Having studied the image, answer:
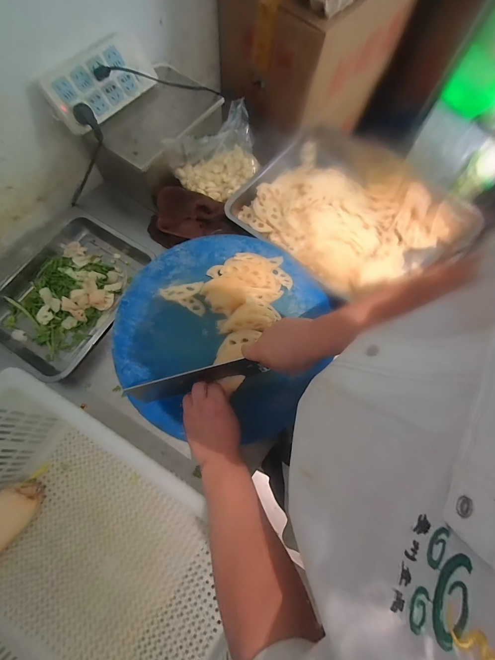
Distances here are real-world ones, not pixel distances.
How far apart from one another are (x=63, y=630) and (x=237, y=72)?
4.315 ft

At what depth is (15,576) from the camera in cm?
49.0

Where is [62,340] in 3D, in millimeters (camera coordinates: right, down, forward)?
(-396, 23, 619)

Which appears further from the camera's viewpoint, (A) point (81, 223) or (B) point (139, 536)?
(A) point (81, 223)

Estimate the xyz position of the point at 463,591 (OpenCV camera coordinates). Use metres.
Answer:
(0.104, 0.126, 0.139)

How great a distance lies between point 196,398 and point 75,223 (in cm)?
54.0

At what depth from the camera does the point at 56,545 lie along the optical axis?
50.8 cm

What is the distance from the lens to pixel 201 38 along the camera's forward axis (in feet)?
2.48

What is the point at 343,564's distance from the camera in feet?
0.64

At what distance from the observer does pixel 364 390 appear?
10.68 inches

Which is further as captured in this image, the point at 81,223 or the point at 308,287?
the point at 81,223

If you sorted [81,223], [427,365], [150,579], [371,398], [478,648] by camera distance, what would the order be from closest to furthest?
[478,648], [427,365], [371,398], [150,579], [81,223]

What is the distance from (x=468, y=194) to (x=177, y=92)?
99.9cm

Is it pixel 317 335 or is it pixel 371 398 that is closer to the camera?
pixel 371 398

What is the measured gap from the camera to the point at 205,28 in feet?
2.48

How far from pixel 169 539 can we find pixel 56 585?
0.639ft

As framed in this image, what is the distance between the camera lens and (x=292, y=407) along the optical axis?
50.2 cm

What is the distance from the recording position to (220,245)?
2.036 feet

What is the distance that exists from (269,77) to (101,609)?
125.1 cm

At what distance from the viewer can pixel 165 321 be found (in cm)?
57.2

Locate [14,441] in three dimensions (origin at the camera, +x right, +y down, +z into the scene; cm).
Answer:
(-39.7, 18.9, 49.1)

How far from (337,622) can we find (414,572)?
0.210 feet

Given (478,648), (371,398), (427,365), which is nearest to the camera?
(478,648)
